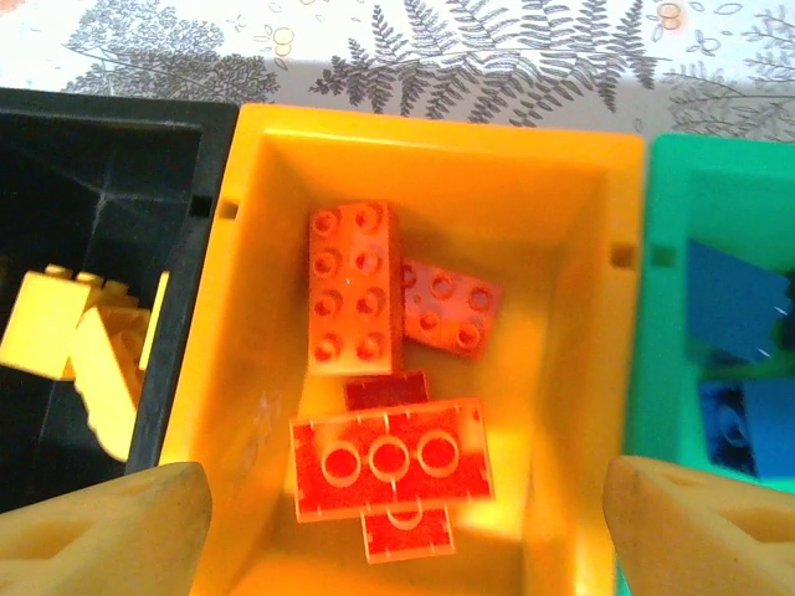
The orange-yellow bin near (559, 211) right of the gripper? yes
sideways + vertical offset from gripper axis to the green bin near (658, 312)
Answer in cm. 6.4 centimetres right; 1.7 centimetres up
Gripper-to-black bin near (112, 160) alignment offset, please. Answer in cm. 11.5 centimetres left; 4.0 centimetres up
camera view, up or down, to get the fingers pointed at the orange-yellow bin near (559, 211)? up
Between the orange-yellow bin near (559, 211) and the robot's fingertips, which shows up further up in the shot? the orange-yellow bin near (559, 211)
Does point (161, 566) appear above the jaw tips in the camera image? no
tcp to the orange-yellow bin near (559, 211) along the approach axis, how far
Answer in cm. approx. 8.9 centimetres
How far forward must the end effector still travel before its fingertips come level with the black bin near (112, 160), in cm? approx. 12.8 centimetres
